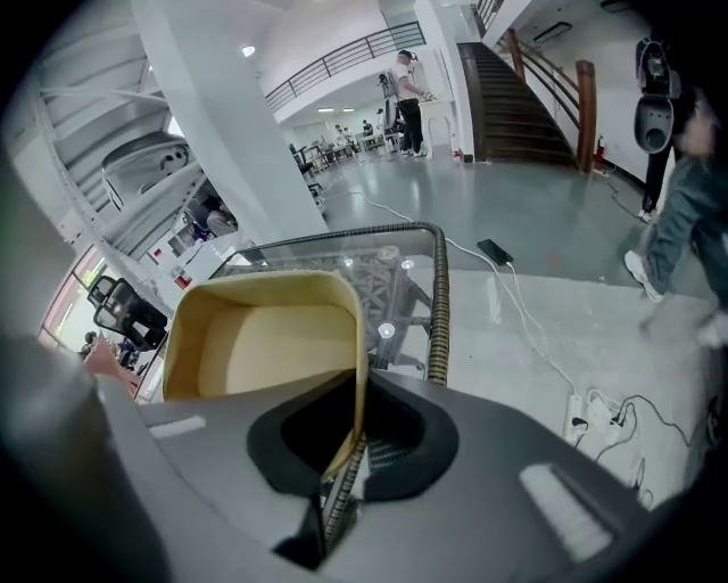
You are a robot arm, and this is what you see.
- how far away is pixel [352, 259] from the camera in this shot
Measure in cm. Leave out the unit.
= 28.2
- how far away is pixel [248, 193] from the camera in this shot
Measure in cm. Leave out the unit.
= 45.9
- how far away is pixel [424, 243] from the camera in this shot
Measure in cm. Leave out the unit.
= 25.7
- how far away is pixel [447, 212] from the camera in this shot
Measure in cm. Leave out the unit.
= 90.4
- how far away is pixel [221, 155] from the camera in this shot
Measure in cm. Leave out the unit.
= 36.5
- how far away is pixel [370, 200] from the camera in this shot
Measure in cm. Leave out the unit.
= 138.8
